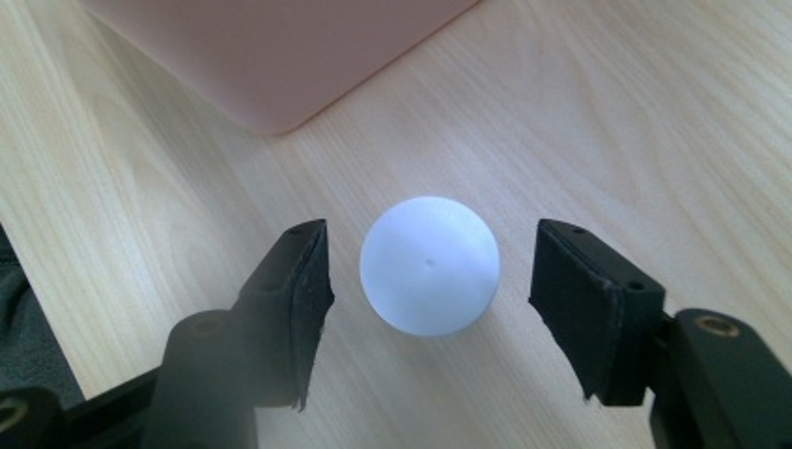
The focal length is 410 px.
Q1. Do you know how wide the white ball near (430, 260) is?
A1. 39 mm.

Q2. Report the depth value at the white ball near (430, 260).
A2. 116 mm.

